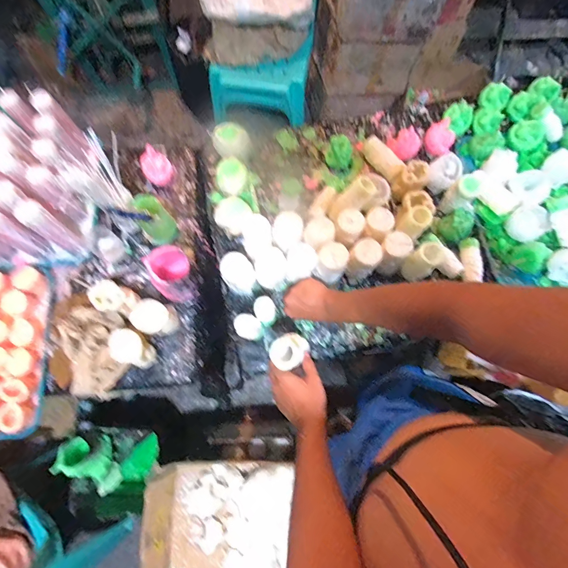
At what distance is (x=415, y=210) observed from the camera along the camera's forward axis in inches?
27.28

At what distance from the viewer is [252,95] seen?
1230 millimetres

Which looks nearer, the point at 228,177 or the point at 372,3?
the point at 228,177

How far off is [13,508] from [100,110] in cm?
170.6

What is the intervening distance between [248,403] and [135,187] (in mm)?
866

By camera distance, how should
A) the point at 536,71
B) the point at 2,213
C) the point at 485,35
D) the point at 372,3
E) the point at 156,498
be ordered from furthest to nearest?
1. the point at 536,71
2. the point at 485,35
3. the point at 372,3
4. the point at 156,498
5. the point at 2,213

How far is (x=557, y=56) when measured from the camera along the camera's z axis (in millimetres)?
1831

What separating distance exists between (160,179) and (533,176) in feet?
2.773

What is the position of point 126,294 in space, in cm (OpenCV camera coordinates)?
(-32.1, 2.2, 68.0)

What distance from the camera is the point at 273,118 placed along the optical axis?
4.386 ft

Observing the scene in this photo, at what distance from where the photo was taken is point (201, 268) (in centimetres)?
77.9

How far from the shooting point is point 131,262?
76.3 centimetres

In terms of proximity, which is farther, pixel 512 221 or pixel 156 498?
pixel 156 498

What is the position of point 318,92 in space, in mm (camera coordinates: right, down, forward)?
(149, -834, 1450)

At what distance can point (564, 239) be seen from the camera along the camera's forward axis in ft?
2.384

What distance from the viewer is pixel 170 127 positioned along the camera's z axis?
1685mm

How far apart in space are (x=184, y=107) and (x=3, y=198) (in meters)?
1.302

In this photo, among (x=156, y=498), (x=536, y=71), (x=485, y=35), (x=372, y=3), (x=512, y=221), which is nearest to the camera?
(x=512, y=221)

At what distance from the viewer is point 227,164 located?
0.744 meters

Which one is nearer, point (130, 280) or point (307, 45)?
point (130, 280)

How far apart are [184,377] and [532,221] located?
2.721ft

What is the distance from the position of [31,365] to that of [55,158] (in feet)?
1.366

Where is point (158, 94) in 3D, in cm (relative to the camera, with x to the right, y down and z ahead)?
(-63.5, -95.5, 168.2)
